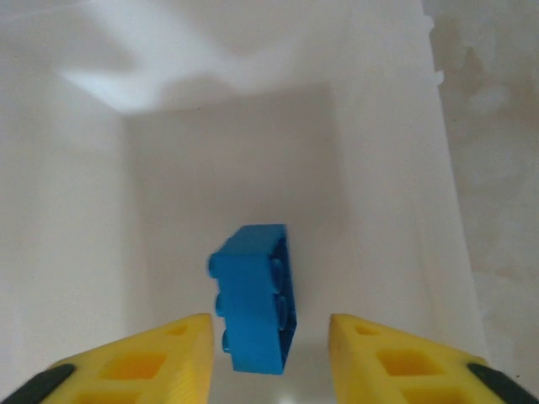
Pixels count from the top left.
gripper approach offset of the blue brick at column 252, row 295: 2.0 centimeters.
